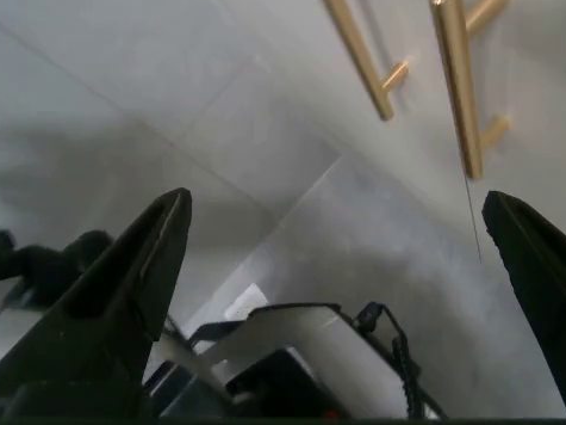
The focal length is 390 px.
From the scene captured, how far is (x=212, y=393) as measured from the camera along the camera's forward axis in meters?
0.536

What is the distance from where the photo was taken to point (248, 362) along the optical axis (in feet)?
2.499

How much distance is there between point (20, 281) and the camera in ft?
1.823

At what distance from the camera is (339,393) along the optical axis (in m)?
0.691

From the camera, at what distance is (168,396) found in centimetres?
53.0

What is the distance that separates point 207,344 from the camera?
809 mm
